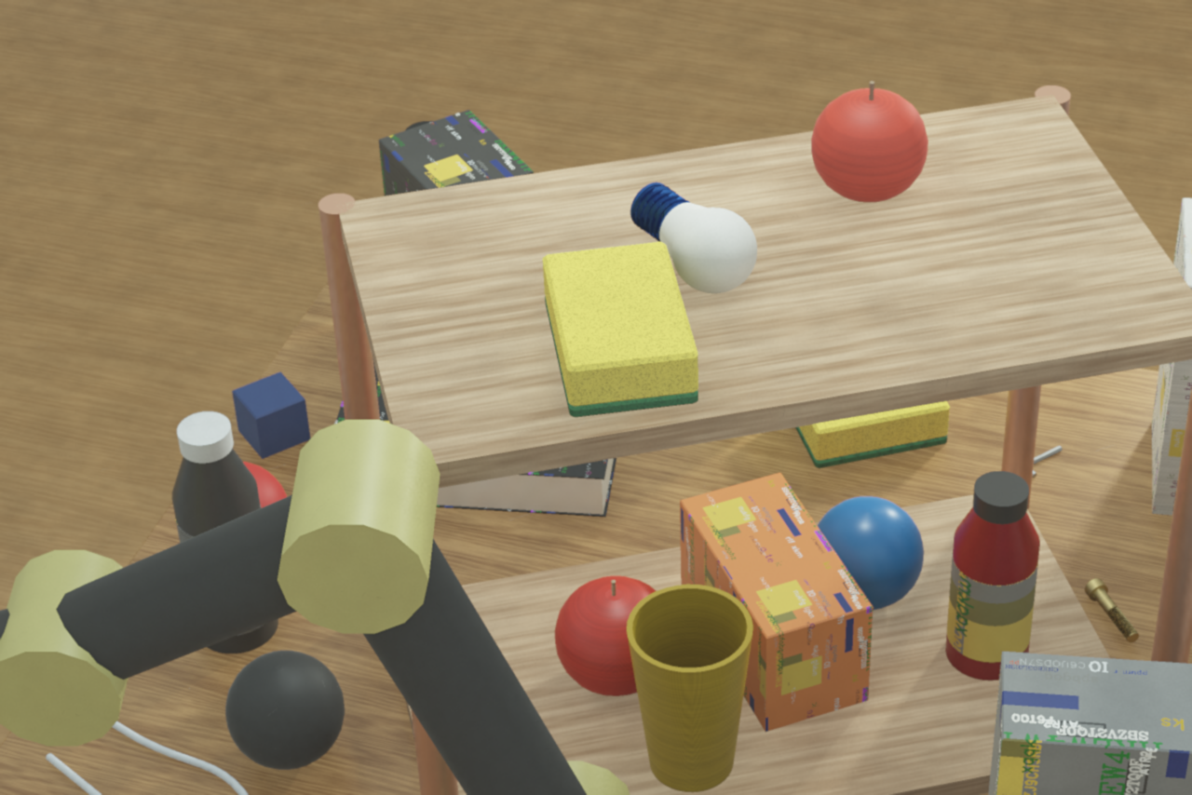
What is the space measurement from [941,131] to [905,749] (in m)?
0.34

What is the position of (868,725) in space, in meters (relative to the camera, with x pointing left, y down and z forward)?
(-0.153, 0.185, 1.388)

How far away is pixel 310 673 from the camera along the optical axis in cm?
136.8

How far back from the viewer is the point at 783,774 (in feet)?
4.47

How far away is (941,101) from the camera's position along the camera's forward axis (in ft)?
11.28

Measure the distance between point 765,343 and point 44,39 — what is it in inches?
105.11

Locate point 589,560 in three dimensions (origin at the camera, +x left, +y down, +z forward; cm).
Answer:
(0.4, 10.1, 152.5)

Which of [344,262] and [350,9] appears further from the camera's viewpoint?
[350,9]

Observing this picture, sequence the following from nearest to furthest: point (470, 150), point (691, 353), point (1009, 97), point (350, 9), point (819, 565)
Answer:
point (691, 353), point (819, 565), point (470, 150), point (1009, 97), point (350, 9)

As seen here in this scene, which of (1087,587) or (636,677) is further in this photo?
(1087,587)

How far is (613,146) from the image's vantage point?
337.8 centimetres

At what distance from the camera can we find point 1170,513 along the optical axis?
1.54m

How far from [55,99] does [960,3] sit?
1327 mm

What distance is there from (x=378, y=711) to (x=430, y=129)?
0.42 meters

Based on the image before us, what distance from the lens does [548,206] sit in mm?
1295

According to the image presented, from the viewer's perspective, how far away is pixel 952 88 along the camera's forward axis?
3.46 m

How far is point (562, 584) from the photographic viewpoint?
148.7 centimetres
